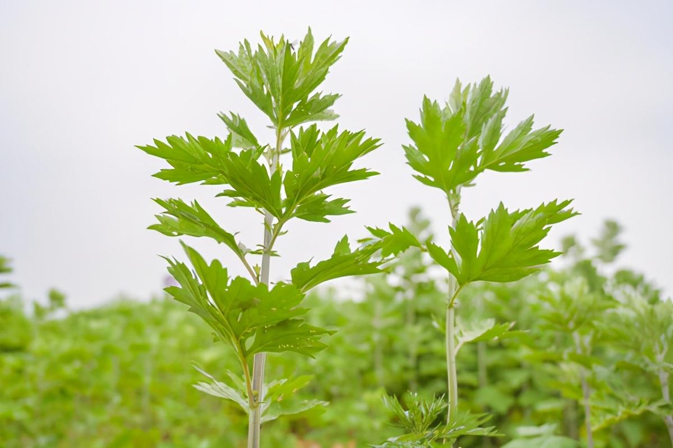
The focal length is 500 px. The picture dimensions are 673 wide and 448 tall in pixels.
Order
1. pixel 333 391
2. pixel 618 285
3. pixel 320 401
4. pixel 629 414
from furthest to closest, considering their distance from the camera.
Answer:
pixel 333 391 → pixel 618 285 → pixel 629 414 → pixel 320 401

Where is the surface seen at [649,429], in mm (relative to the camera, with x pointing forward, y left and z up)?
(1572, -975, -638)

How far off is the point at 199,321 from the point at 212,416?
127cm

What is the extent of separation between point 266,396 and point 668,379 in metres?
0.96

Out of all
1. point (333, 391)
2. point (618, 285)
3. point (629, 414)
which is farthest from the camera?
point (333, 391)

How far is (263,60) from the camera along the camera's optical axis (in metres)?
0.73

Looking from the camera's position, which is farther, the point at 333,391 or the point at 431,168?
the point at 333,391

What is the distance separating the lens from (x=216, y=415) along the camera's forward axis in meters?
2.55

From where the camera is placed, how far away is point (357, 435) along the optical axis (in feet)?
6.46

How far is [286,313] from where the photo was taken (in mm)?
610

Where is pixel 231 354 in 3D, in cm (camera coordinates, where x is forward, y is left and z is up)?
(273, 57, -70)

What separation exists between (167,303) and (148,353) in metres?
1.72

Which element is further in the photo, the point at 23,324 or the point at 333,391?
the point at 23,324

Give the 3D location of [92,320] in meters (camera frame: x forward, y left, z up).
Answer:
(3.41, 1.65, -0.65)

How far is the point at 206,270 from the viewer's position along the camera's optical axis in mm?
589

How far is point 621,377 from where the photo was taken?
3.93ft

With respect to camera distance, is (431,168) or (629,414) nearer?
(431,168)

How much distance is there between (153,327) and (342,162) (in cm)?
307

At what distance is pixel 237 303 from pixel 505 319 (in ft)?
5.38

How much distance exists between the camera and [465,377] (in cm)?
196

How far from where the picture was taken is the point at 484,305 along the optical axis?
7.06 ft

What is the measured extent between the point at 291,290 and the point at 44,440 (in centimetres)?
237

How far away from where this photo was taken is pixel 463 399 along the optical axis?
6.60 ft
